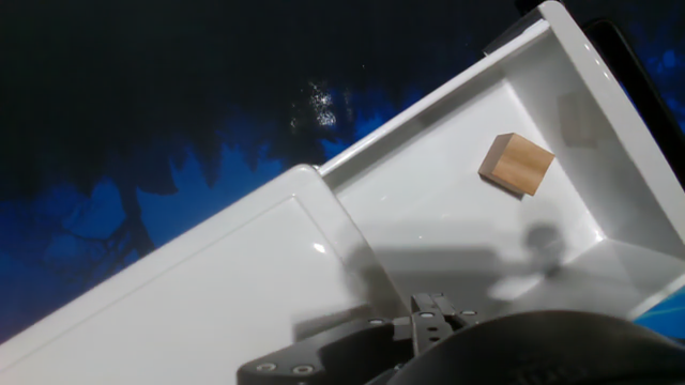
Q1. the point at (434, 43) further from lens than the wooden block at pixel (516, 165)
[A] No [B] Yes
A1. B

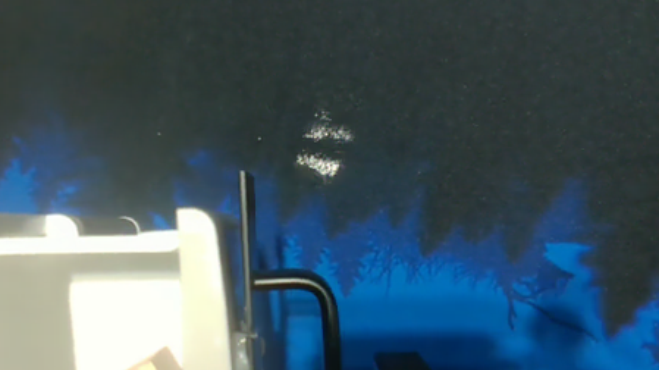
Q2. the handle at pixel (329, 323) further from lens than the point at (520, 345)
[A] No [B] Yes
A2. A

